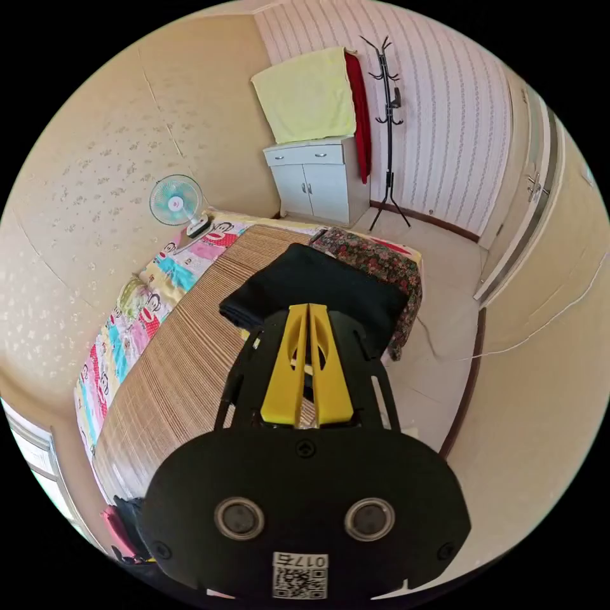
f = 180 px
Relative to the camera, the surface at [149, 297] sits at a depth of 3.3 ft.
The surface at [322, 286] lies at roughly 1.5 ft from the camera.
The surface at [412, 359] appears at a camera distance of 3.7 ft.
